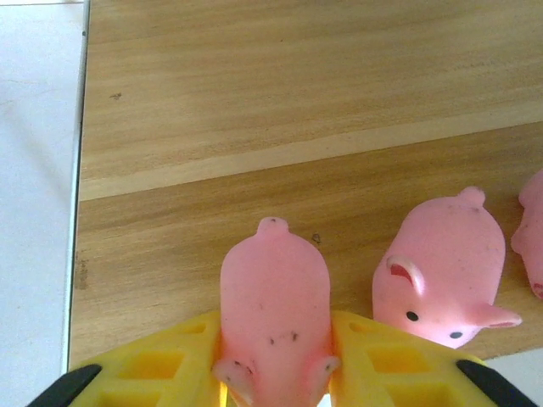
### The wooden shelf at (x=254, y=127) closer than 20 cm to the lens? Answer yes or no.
yes

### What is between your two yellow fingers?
A pink pig toy

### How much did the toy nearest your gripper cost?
I can't tell from the photo

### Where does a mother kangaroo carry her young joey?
She carries it in a pouch on her belly.

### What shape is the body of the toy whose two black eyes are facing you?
Its body is a plump, rounded oblong.

